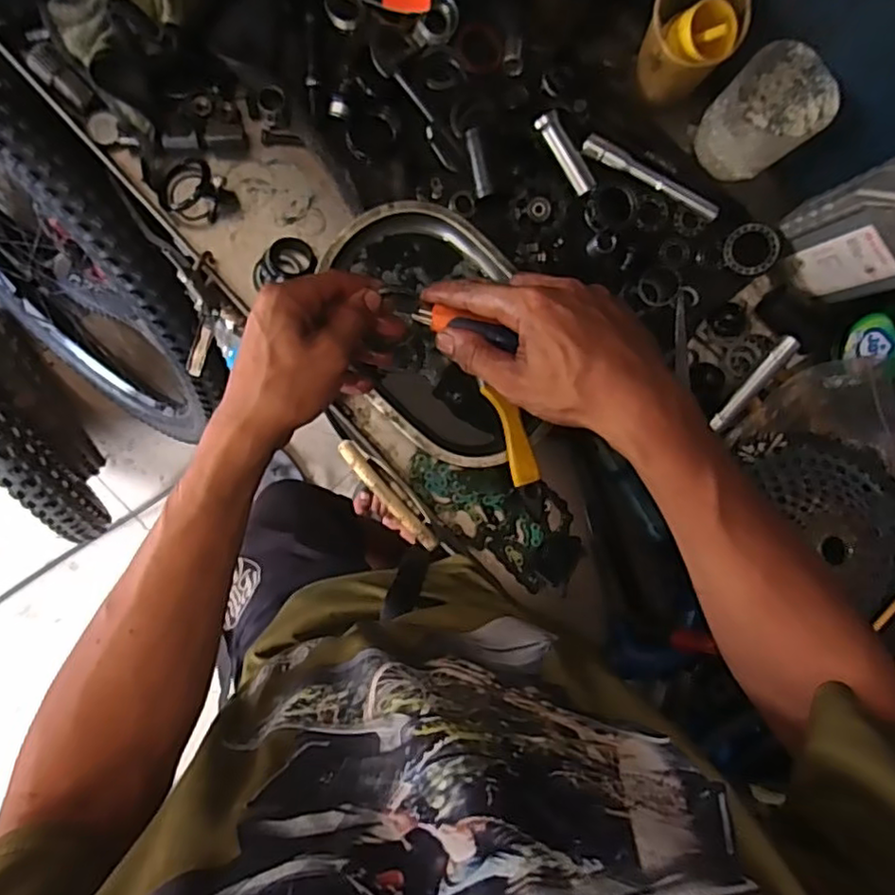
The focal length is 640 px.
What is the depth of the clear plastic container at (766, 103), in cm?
50.4
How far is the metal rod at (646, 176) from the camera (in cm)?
53.1
